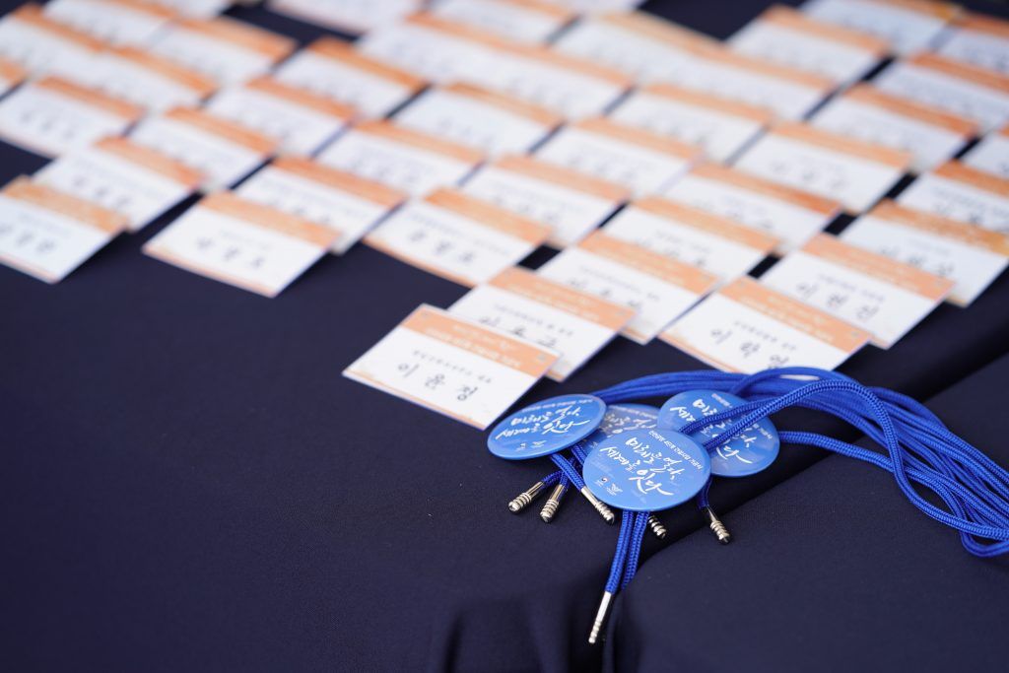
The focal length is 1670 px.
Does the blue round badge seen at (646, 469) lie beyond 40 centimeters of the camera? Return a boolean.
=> True
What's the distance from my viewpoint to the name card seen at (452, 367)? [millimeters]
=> Approx. 870 millimeters
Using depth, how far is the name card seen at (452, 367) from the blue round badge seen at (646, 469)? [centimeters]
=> Approx. 14.3 centimeters
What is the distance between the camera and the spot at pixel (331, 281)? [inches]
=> Approx. 37.6 inches
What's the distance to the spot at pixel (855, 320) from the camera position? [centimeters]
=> Approx. 89.5 centimeters
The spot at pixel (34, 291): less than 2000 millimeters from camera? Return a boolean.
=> True
